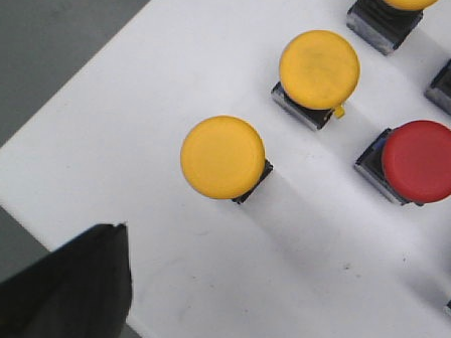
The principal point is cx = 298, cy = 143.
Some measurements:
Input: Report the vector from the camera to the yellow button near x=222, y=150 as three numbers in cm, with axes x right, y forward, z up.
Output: (-3.4, 22.2, -0.4)
